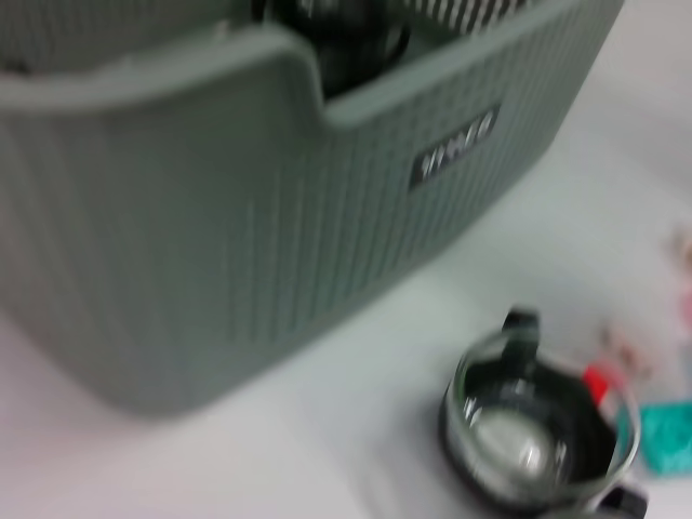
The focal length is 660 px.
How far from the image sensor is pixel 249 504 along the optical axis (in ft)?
0.899

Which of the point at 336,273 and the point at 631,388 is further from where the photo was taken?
the point at 631,388

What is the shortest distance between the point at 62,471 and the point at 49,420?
0.026m

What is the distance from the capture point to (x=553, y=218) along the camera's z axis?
1.326 ft

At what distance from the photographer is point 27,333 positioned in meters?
0.305

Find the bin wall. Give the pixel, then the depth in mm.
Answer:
[216,216], 201 mm

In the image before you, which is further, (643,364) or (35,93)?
(643,364)

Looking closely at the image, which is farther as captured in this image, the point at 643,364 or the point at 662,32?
the point at 662,32

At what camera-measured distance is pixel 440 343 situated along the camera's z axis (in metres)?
0.335

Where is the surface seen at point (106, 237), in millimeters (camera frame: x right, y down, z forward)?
(-66, -7, 187)

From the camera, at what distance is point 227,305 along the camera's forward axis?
0.789 feet

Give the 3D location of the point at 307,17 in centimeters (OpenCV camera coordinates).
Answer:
(-1.8, -14.4, 38.9)

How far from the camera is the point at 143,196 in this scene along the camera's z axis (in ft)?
0.580

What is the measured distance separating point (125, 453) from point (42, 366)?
0.200 feet

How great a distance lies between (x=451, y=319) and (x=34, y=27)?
0.931 feet

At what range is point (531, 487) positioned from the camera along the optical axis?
0.248 metres

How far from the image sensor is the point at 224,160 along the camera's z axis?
7.27 inches

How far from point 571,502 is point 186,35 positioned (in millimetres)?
372
